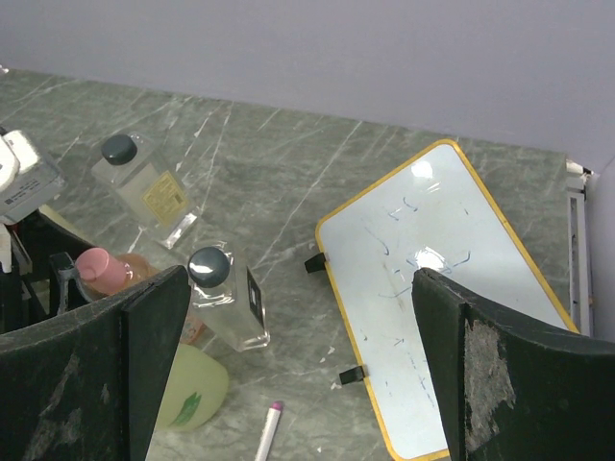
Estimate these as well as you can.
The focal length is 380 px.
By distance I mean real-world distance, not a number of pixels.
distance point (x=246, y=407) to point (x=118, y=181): 29.6 cm
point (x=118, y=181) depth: 42.0 cm
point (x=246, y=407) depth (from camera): 43.7 cm
